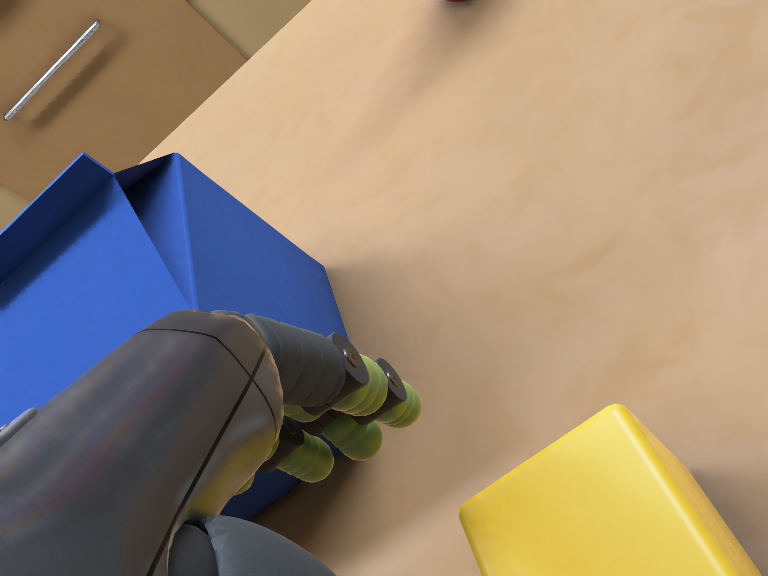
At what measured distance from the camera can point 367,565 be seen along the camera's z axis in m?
0.30

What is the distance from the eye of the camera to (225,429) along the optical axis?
0.11 metres

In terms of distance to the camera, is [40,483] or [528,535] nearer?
[40,483]

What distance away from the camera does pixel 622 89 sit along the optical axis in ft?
1.14

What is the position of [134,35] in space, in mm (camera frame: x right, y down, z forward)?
(-735, -744, 2146)

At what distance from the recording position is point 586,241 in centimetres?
31.5

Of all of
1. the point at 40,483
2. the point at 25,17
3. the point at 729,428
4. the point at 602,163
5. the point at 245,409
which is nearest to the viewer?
the point at 40,483

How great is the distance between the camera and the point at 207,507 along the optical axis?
0.10 meters

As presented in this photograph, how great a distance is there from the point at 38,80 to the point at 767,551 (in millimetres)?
2351

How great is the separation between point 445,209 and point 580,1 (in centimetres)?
13.9

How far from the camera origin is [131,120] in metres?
2.31

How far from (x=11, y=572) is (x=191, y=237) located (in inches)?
9.36

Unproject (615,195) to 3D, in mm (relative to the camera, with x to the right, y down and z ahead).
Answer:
(101, -40, 318)

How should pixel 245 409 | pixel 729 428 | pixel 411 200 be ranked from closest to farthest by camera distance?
pixel 245 409 → pixel 729 428 → pixel 411 200

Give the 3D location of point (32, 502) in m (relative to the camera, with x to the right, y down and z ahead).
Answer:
(-0.039, 0.024, 0.081)

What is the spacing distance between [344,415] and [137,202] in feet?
0.52

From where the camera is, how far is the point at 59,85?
218.1 centimetres

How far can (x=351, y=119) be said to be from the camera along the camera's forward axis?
0.48m

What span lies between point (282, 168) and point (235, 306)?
23.1cm

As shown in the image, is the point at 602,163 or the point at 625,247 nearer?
the point at 625,247

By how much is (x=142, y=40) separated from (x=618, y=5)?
2056 millimetres

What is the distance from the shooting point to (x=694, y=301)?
0.27 meters

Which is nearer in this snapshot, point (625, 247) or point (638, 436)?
point (638, 436)
